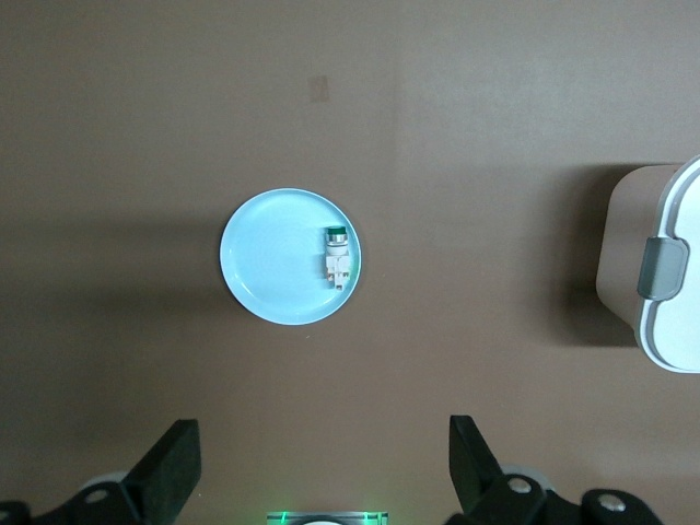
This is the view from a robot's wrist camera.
How far does the surface at 470,209 lie from the point of view of this shot? I need it in centimeters.
Answer:
Approximately 56.2 cm.
Is the surface at 42,118 in front of the surface at 588,333, as seen from the camera?
Answer:
yes
the depth at the surface at 59,346? I need it in centimeters.
Answer:
About 60.5 cm.
Compute the depth of the surface at 6,153 in camera coordinates. I need it in centimeters.
Answer:
It's about 53.6 cm away.
Let me know the depth of the surface at 21,382. I need it in centimeters.
Answer:
Looks like 61.9 cm.
How far is the surface at 666,428 from me, looking through this camera? I need it in centimeters.
Answer:
The surface at 666,428 sits about 65.3 cm away.
